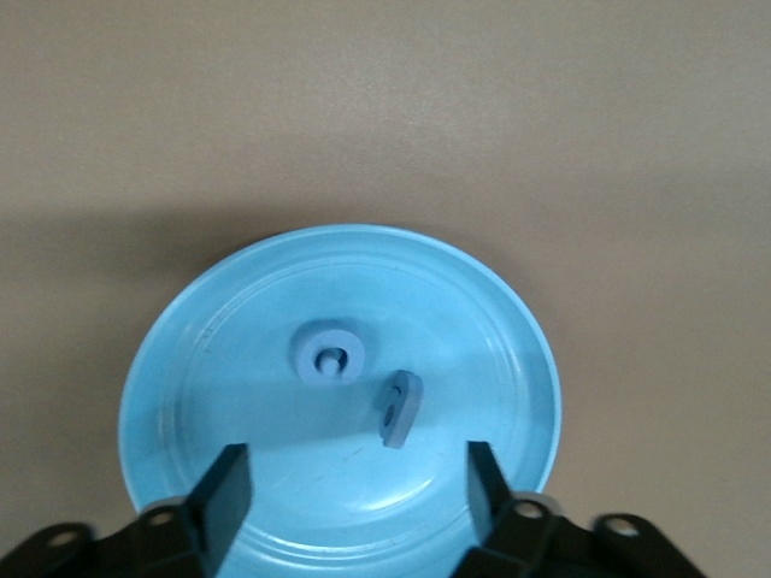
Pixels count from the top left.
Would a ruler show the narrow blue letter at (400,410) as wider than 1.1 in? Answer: No
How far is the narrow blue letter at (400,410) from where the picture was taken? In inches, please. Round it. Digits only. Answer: 9
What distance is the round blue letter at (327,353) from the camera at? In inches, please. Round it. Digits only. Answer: 9
